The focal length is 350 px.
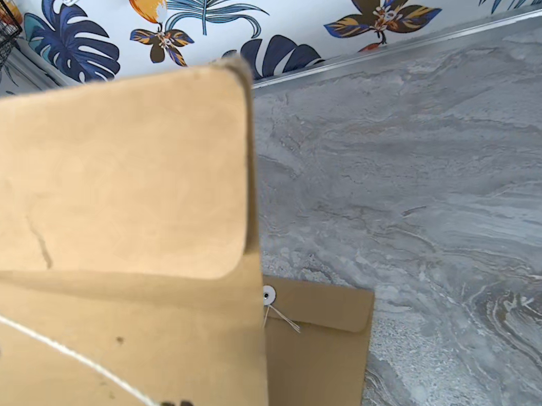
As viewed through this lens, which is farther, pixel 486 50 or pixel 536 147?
pixel 486 50

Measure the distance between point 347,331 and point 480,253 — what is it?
14.4 cm

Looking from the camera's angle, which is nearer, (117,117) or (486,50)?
(117,117)

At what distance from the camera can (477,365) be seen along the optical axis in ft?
1.176

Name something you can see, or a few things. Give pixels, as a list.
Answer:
- thin white string (31,336)

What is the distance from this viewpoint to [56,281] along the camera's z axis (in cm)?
9.5

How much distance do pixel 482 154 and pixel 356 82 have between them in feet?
0.643

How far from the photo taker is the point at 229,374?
12.0 centimetres

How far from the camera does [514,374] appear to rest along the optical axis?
34.8 centimetres

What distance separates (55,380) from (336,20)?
581mm

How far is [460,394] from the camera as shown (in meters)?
0.351

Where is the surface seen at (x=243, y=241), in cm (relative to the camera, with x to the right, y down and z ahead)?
(-0.7, 0.9, 8.6)

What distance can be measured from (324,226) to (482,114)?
0.202 metres

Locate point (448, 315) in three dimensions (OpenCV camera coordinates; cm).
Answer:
(16.3, 10.4, 38.5)

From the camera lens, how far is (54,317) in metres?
0.104

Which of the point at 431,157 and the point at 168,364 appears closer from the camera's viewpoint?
the point at 168,364

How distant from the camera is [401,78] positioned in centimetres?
54.1

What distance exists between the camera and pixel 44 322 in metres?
0.106
